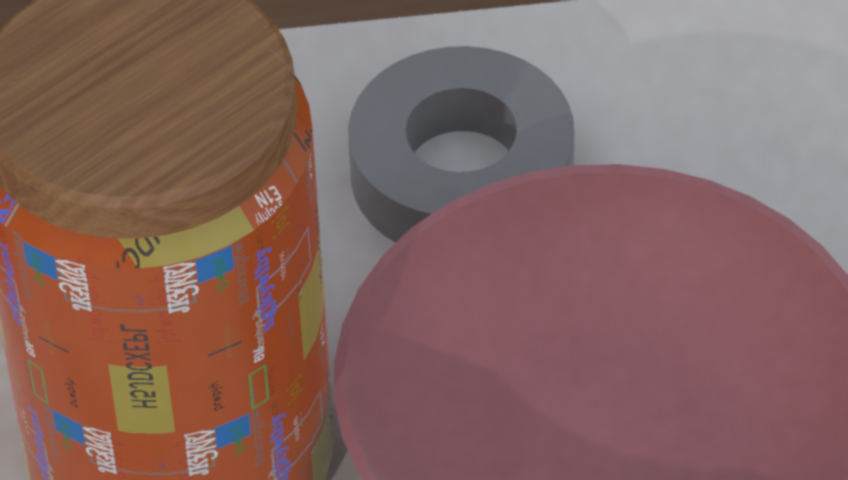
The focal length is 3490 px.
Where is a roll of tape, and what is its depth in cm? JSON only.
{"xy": [441, 107], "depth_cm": 101.6}
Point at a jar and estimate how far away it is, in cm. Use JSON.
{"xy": [160, 244], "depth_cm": 82.5}
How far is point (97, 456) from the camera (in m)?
0.889
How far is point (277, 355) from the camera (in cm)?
87.4
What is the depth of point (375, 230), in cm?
100.3
